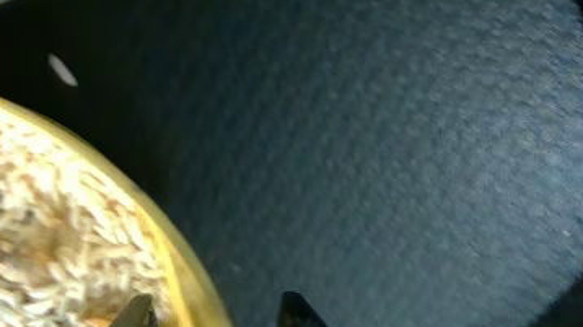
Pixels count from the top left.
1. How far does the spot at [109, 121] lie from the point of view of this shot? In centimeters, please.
Estimated at 11.5 centimeters.
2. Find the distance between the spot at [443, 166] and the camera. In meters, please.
The depth is 0.139 meters.
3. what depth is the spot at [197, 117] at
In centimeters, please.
The camera is 12.0 centimeters from the spot at [197, 117].
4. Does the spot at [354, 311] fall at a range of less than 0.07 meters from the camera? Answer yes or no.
no
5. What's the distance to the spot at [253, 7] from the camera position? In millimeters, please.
I'd estimate 116 millimeters.
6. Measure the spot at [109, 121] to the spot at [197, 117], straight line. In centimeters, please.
About 2.0 centimeters.
